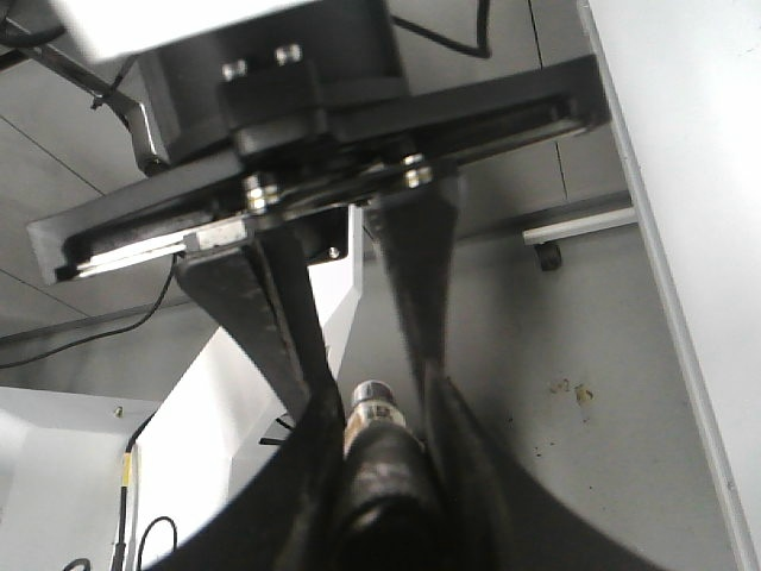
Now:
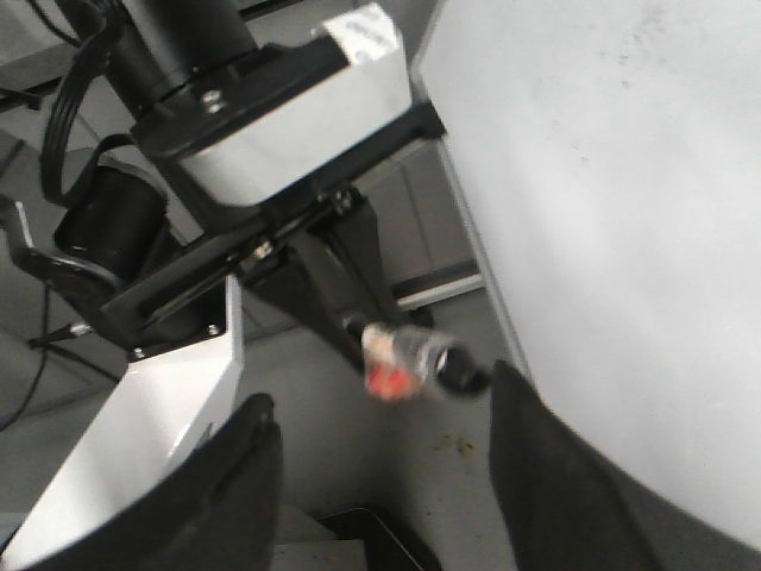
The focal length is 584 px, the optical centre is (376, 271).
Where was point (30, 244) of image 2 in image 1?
[153, 150]
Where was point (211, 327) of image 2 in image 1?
[331, 250]
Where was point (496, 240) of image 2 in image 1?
[669, 175]
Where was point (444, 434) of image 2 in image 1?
[562, 378]
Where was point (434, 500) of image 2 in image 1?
[545, 442]
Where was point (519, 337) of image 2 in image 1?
[684, 293]
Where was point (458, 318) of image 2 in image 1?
[592, 256]
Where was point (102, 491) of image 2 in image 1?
[222, 399]
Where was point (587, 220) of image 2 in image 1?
out of view
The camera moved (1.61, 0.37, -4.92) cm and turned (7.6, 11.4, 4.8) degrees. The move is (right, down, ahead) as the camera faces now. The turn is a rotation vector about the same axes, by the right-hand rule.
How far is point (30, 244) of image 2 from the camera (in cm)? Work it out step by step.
In image 1: (153, 150)
Lens distortion: small
Corrected for the turn = (153, 150) rotated by (-7.6, -11.4, -4.8) degrees = (5, 247)
Parallax in x = 5 − 30 = -25 px
Pixels from centre = 5 − 376 = -371 px
Depth = (focal length × move right − pixels from centre × move ahead) ÷ parallax = (584 × 1.61 − (-371) × (-4.92)) ÷ (-25) = (940.24 − 1825.32) ÷ (-25) = -885.08 ÷ (-25) = 35.4 cm
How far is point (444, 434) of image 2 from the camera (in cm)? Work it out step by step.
In image 1: (562, 378)
Lens distortion: small
Corrected for the turn = (562, 378) rotated by (-7.6, -11.4, -4.8) degrees = (455, 443)
Parallax in x = 455 − 444 = 11 px
Pixels from centre = 455 − 376 = 79 px
Depth = (focal length × move right − pixels from centre × move ahead) ÷ parallax = (584 × 1.61 − 79 × (-4.92)) ÷ 11 = (940.24 − (-388.68)) ÷ 11 = 1328.92 ÷ 11 = 120.8 cm
